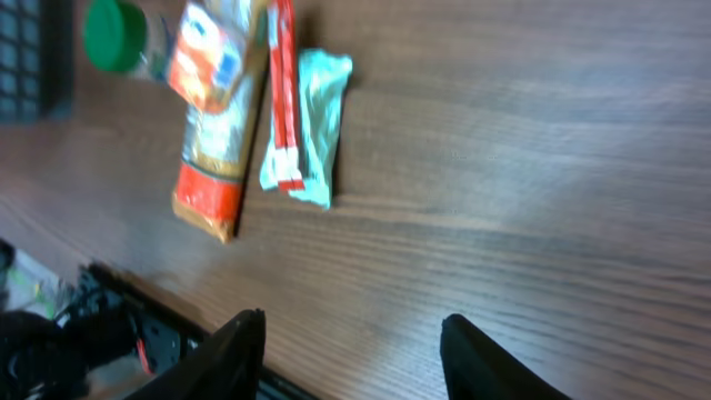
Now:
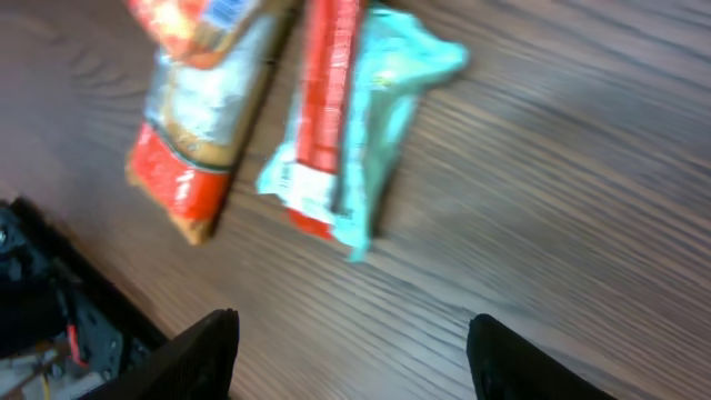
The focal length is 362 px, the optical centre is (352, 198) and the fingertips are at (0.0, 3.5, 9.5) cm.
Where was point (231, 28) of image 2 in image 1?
[229, 85]
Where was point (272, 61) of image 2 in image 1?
[257, 106]
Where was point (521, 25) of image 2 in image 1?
[387, 44]
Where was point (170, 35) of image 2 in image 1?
[194, 95]
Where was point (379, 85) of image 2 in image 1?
[311, 91]
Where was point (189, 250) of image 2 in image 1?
[222, 254]
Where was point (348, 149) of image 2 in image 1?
[304, 133]
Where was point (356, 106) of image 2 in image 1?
[302, 107]
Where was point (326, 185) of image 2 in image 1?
[297, 159]
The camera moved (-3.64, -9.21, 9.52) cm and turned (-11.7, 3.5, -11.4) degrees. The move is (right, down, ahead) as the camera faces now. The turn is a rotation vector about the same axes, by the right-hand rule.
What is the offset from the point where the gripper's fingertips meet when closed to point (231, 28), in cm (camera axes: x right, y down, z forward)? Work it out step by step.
Same point in image 1: (229, 85)
Lens distortion: small
Corrected for the turn = (229, 85) rotated by (11.7, -3.5, 11.4) degrees = (226, -35)
Disparity in y = -35 − 28 = -63 px
Pixels from centre = -35 − 198 = -233 px
Depth = (focal length × move down − pixels from centre × move ahead) ÷ disparity = (362 × (-9.21) − (-233) × 9.52) ÷ (-63) = (-3334.02 − (-2218.16)) ÷ (-63) = -1115.86 ÷ (-63) = 17.7 cm
Right of the camera = (x − centre x) × depth ÷ focal length = (231 − 352) × 17.7 ÷ 362 = -5.9 cm
Down from the camera = (y − centre y) × depth ÷ focal length = (28 − 198) × 17.7 ÷ 362 = -8.3 cm
Offset = (right, down, depth) − fingertips = (-5.9, -8.3, 17.7) − (0.0, 3.5, 9.5) = (-5.9, -11.8, 8.2) cm
If I closed now, would that point be between the fingertips? no
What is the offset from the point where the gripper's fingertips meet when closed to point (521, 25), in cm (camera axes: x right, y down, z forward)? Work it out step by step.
Same point in image 1: (387, 44)
Lens distortion: small
Corrected for the turn = (387, 44) rotated by (11.7, -3.5, 11.4) degrees = (408, -42)
Disparity in x = 408 − 521 = -113 px
Pixels from centre = 408 − 352 = 56 px
Depth = (focal length × move right − pixels from centre × move ahead) ÷ disparity = (362 × (-3.64) − 56 × 9.52) ÷ (-113) = (-1317.68 − 533.12) ÷ (-113) = -1850.8 ÷ (-113) = 16.4 cm
Right of the camera ≈ 7.8 cm
Down from the camera ≈ -8.0 cm
Offset = (right, down, depth) − fingertips = (7.8, -8.0, 16.4) − (0.0, 3.5, 9.5) = (7.8, -11.5, 6.9) cm
If I closed now, would that point be between the fingertips? no
